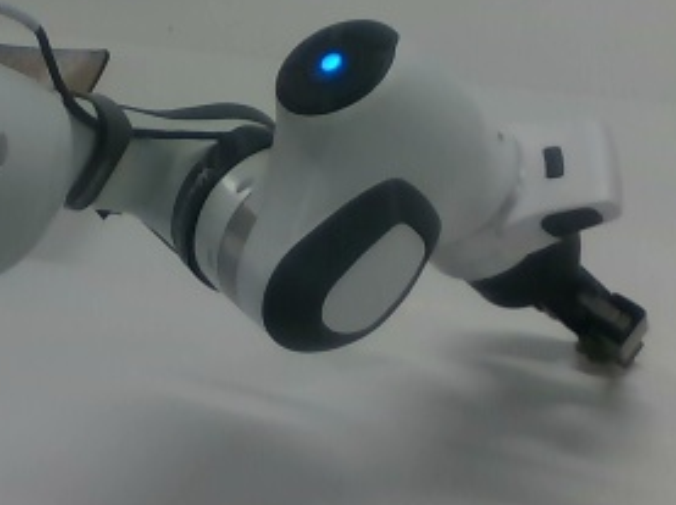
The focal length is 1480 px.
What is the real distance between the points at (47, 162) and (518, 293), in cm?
36.1
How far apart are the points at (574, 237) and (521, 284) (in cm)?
4.7
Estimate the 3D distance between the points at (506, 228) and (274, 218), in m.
0.143
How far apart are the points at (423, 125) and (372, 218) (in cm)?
5.6
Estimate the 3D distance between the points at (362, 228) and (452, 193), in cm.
6.7
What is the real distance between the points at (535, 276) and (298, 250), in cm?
18.5
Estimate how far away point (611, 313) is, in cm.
90.0
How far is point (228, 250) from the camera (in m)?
0.812
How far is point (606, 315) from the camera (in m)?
0.900
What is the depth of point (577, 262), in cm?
89.5
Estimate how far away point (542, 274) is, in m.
0.881
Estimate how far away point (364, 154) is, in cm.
77.3
